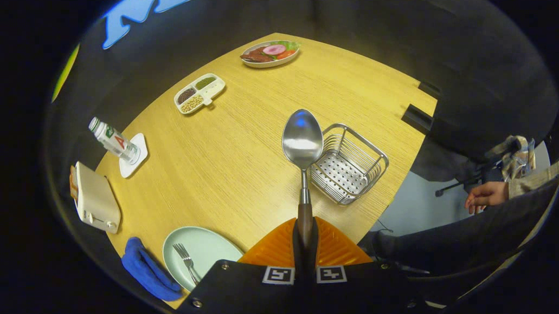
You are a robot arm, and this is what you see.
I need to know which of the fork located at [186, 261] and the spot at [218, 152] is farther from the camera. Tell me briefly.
Probably the spot at [218, 152].
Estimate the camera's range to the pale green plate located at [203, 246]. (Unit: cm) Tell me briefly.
Depth: 26.2 cm.
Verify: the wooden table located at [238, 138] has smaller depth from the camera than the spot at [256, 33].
yep
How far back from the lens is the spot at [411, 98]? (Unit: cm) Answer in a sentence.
It's about 35.5 cm away.
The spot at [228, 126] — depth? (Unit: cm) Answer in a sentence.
It's 40.0 cm away.
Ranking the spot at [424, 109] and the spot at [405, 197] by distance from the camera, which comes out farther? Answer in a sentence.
The spot at [405, 197] is further away.
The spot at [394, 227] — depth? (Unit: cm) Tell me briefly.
89.5 cm or so.
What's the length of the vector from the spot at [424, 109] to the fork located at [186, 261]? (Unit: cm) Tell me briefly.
Approximately 67.2 cm.
